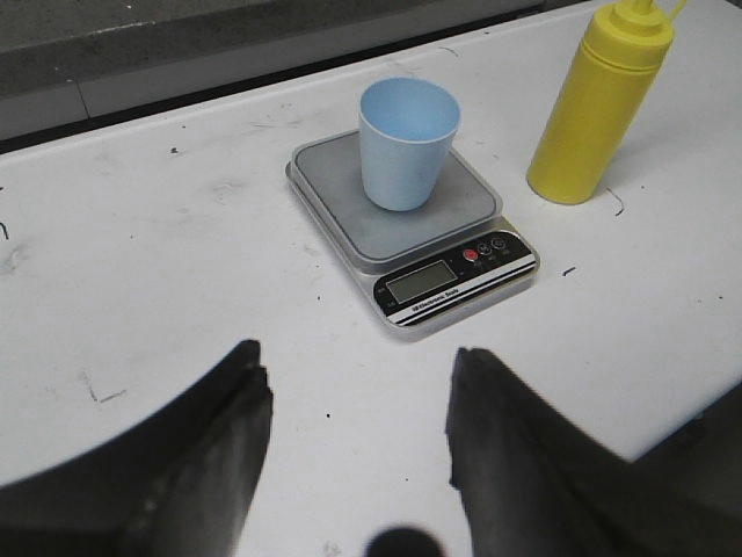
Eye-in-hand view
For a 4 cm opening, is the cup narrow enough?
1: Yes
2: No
2
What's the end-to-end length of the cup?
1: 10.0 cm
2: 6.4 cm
1
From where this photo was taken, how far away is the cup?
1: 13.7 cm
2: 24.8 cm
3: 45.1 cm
3
